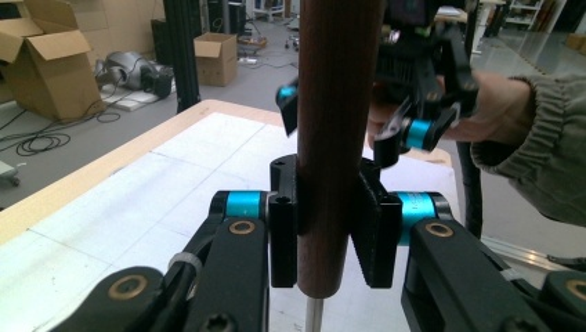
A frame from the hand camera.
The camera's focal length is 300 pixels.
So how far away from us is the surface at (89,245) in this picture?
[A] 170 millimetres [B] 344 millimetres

[B] 344 millimetres

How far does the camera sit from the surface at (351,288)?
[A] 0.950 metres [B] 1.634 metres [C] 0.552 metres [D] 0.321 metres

[D] 0.321 metres

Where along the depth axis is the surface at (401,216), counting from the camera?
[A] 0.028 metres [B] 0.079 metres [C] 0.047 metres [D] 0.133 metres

[B] 0.079 metres

